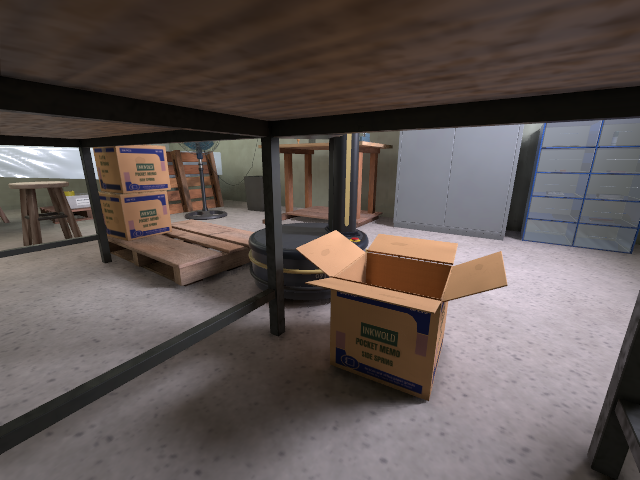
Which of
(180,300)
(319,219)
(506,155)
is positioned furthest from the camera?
(319,219)

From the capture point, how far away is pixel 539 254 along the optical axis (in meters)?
1.94

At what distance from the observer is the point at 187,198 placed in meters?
3.40

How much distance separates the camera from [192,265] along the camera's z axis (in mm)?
1423

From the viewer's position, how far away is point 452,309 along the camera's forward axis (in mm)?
1216

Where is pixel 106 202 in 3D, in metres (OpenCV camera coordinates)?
(-1.310, -0.230, 1.769)

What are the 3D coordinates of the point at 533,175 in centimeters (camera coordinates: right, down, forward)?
(166.5, -50.3, 224.8)

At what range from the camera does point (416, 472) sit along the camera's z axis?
57.7 cm

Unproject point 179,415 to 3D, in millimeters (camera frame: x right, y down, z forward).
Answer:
(-344, 429, 705)

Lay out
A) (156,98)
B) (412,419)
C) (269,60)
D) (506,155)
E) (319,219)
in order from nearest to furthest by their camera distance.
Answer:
(269,60), (156,98), (412,419), (506,155), (319,219)

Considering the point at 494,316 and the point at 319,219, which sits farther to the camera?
the point at 319,219

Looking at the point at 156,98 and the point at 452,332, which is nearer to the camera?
the point at 156,98

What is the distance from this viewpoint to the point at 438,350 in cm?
82.1

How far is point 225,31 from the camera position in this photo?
0.27m

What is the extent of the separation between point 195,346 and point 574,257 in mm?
2289

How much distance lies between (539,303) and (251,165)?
12.365ft

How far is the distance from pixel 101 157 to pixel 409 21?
2.07 m

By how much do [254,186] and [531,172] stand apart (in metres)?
2.80

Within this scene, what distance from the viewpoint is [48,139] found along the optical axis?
1458mm

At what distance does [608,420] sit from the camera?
55.0cm

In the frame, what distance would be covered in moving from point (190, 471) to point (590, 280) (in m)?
1.95

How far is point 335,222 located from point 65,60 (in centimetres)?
109.8

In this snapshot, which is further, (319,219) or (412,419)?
(319,219)
